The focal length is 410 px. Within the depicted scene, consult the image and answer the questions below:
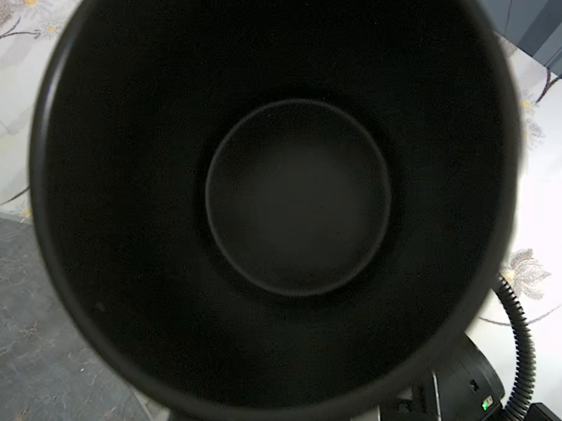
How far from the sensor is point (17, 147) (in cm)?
69.3

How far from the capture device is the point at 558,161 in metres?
0.780

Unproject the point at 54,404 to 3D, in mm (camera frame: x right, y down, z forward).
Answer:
(-300, 236, 547)

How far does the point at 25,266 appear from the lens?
2.240ft

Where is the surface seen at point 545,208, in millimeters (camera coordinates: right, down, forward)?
(461, -10, 771)

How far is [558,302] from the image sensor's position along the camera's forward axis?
0.747 meters

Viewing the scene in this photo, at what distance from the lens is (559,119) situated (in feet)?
2.594

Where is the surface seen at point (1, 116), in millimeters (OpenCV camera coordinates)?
(-466, -146, 628)

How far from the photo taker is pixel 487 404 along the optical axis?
0.790 feet

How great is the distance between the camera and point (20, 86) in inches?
24.19

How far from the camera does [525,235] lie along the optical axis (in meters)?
0.770

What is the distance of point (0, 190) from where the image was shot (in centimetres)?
73.2
